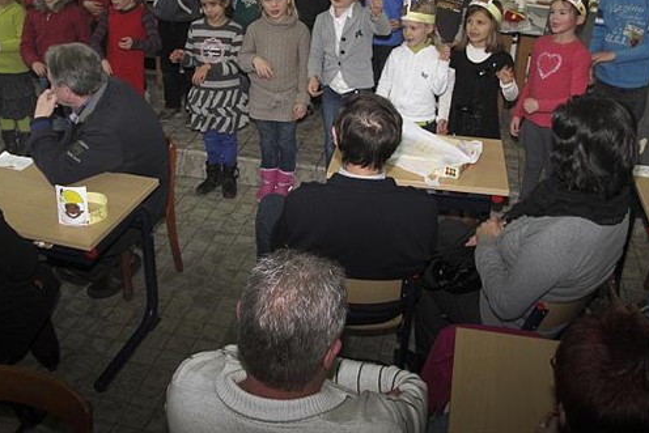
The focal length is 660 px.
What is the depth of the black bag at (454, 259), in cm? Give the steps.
Edges: (453, 216), (453, 294)
Actual size ≈ 28.4 cm
Size in the image = 294 − 216 = 78 px
Distance = focal length × actual size ÷ size in the image = 660 × 28.4 ÷ 78 = 240.3 cm
